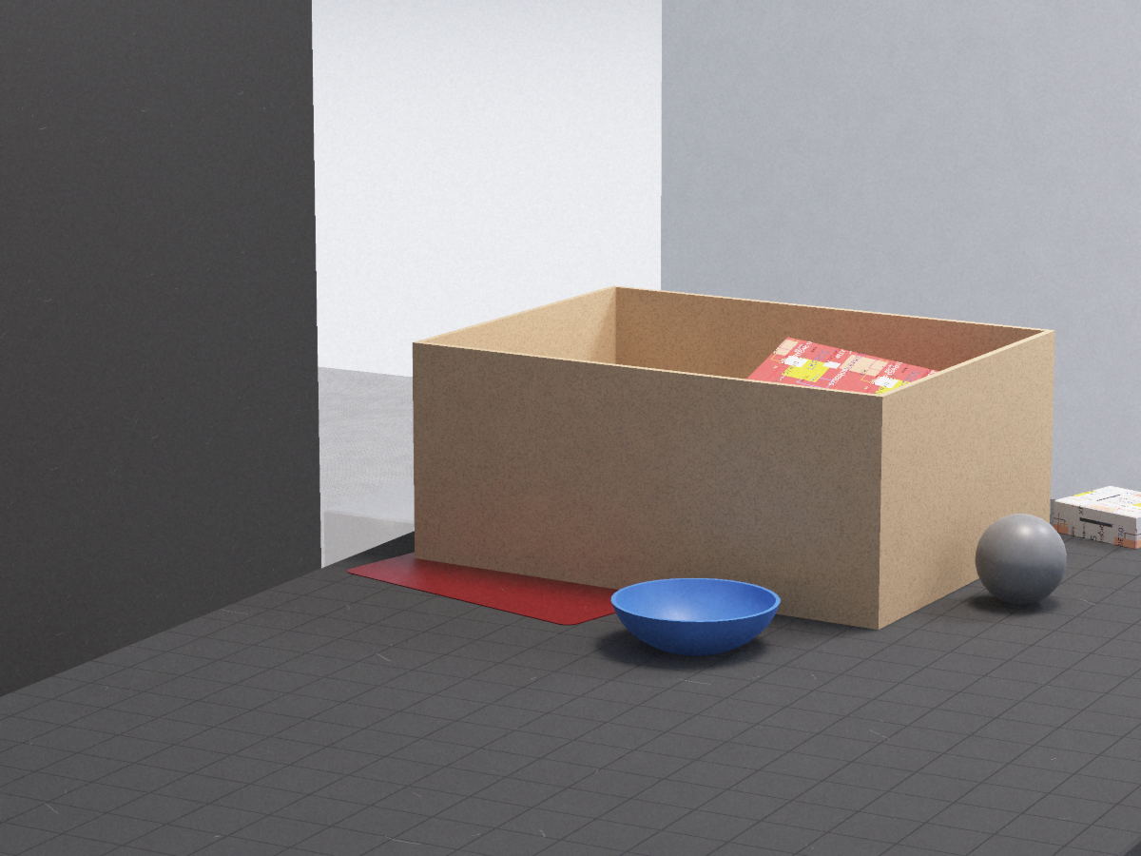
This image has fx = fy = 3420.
Q: distance between the spot at pixel (618, 757) and the bowl at (695, 613)? -> around 31 cm
Let me know the depth of the ball at (1020, 558). -> around 248 cm
In this photo, does the box at (1101, 516) lie less than 580 cm from the point the shot was taken from? Write 1 for yes and 0 for no. -> 1
Quick one: depth of the spot at pixel (618, 757)? -> around 216 cm
Is the bowl at (695, 613) or the spot at pixel (372, 846) the nearer one? -> the spot at pixel (372, 846)
Where along the depth axis is the spot at pixel (578, 333), counting from the camera? -> around 282 cm
How much extra distance from the camera does the spot at pixel (739, 370) have compared with the spot at pixel (866, 479)? -> around 38 cm
How far is it from the ball at (1020, 558) over to the box at (1101, 516)? -> around 24 cm
